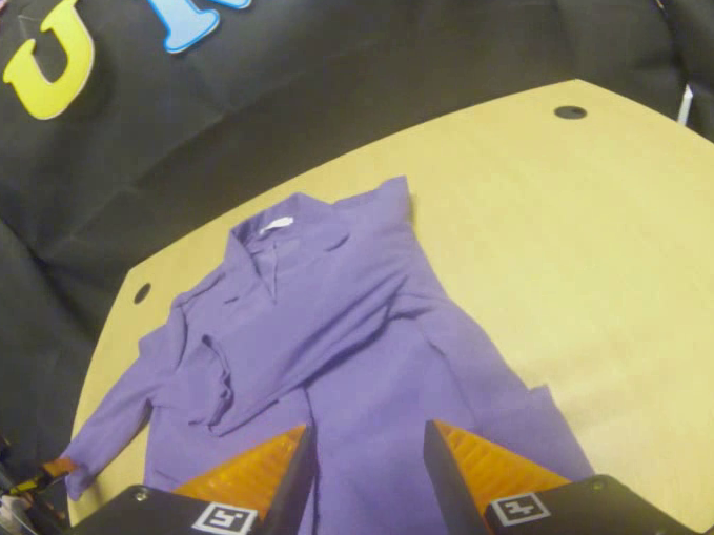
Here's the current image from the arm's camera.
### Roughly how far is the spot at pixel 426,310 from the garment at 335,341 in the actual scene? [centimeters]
8.0 cm

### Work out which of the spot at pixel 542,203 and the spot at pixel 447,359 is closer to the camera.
the spot at pixel 447,359

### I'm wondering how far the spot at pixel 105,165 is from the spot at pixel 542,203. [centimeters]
78.0 cm

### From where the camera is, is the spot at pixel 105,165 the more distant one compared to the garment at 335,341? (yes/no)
yes

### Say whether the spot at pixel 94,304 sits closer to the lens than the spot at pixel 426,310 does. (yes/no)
no

